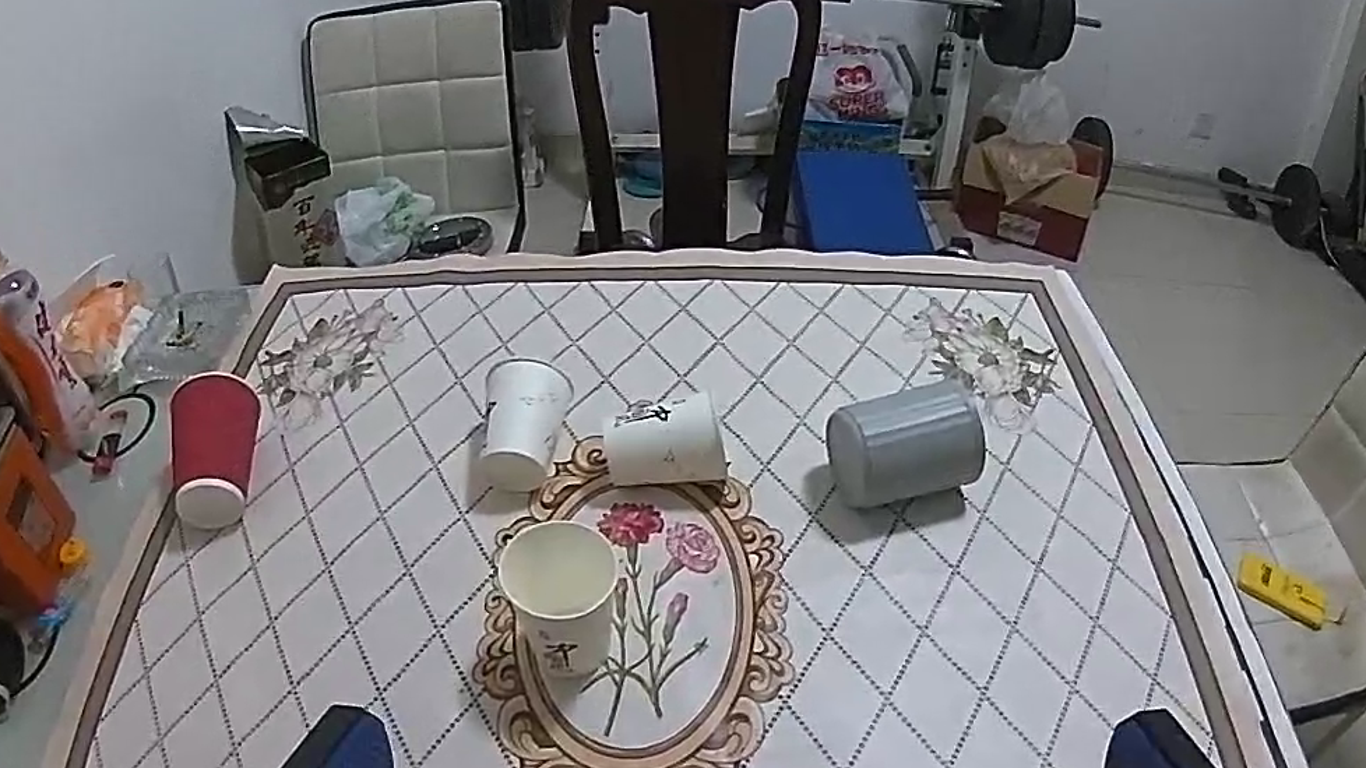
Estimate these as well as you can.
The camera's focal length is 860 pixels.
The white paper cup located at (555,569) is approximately 68 mm in width.
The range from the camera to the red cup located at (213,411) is 638 mm.
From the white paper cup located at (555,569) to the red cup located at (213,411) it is 371 mm.
